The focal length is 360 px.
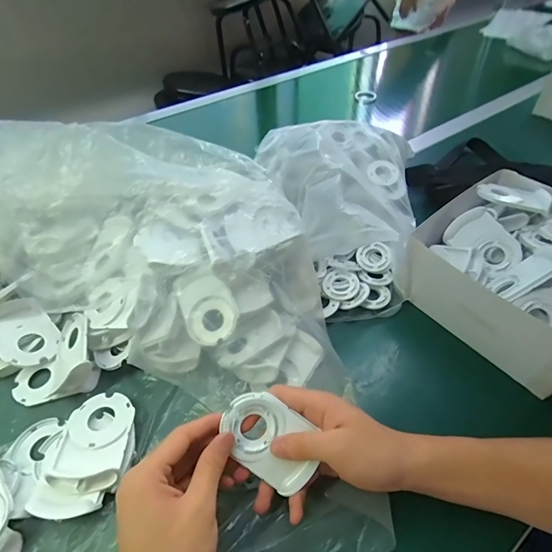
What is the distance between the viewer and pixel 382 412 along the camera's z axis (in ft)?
1.189

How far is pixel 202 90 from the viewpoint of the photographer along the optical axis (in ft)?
5.443

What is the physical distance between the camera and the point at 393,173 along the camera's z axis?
1.617ft

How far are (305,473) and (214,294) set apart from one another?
19.3 cm

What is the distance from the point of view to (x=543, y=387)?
1.130 ft

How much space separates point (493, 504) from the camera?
0.266 meters

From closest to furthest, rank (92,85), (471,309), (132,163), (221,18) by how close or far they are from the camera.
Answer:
(471,309), (132,163), (221,18), (92,85)

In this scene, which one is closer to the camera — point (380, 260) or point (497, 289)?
point (497, 289)

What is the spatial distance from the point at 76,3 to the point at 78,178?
6.130 ft

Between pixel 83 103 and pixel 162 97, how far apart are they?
816mm

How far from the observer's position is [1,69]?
73.22 inches

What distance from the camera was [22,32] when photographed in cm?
177.5

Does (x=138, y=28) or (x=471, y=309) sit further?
(x=138, y=28)

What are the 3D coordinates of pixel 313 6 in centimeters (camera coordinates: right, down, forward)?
(16.3, -116.8, 153.9)

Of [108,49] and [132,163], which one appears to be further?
[108,49]

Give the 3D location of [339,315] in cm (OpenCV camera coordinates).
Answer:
(7.8, 4.8, 43.0)

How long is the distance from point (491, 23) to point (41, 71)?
212.1 centimetres

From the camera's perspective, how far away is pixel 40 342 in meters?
0.411

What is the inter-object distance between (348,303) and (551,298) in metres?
0.202

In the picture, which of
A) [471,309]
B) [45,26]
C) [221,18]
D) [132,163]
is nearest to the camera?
[471,309]

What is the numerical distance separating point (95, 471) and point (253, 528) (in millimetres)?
139

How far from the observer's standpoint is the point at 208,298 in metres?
0.387

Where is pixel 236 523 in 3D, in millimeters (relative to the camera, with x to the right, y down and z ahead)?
(-32, 204, 295)
